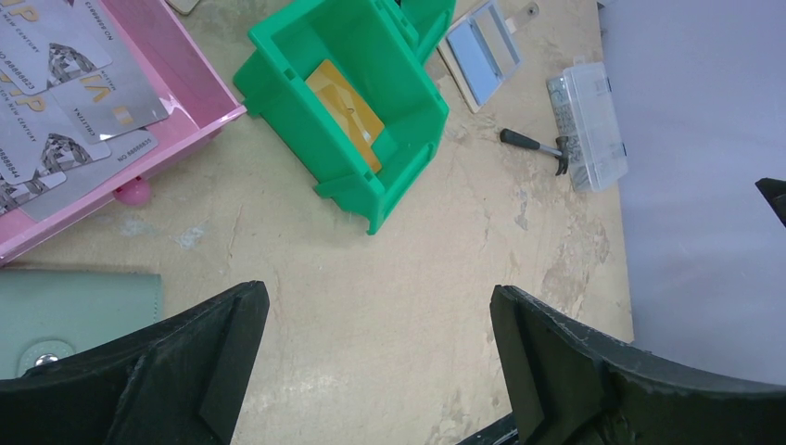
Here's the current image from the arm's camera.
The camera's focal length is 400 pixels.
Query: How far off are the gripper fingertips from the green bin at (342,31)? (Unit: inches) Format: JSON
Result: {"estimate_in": 11.3}
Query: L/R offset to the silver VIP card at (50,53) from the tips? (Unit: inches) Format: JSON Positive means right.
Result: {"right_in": -8.2}
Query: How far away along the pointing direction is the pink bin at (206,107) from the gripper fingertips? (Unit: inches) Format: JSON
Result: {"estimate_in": 6.3}
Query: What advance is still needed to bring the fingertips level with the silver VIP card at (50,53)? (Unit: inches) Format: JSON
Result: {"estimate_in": 6.3}
